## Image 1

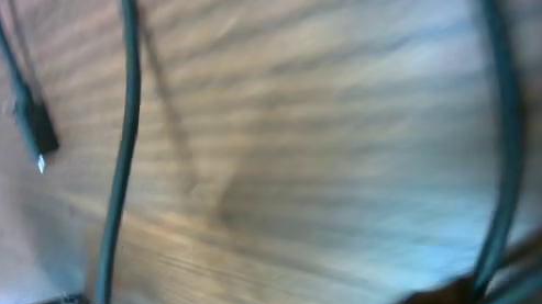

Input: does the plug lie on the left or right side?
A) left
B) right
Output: A
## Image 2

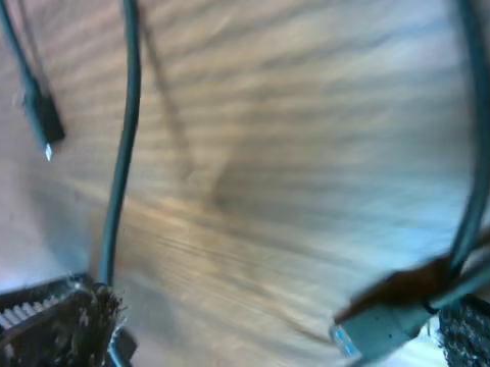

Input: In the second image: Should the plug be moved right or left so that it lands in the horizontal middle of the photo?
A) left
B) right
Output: B
